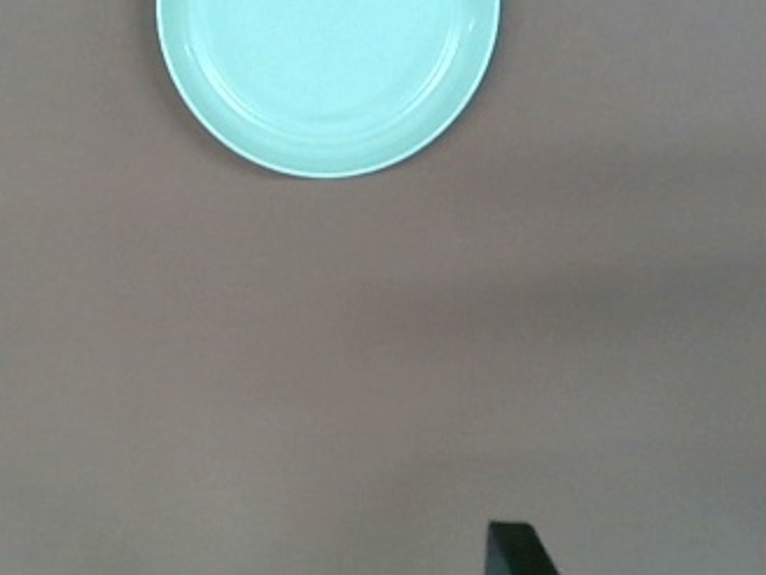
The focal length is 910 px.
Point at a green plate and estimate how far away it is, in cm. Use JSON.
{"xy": [328, 1], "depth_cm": 53.8}
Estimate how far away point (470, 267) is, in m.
0.594
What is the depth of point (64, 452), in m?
0.621
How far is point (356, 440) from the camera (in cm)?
62.8
